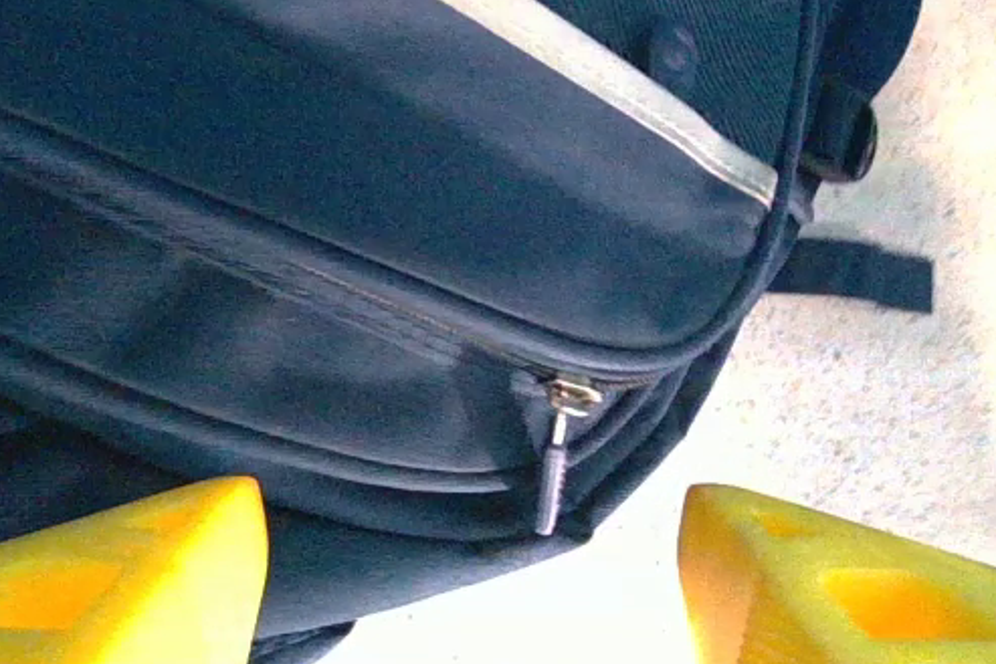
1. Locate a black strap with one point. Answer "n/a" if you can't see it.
[855, 275]
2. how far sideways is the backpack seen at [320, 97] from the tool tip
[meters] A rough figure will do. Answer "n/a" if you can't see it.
0.03 m left.
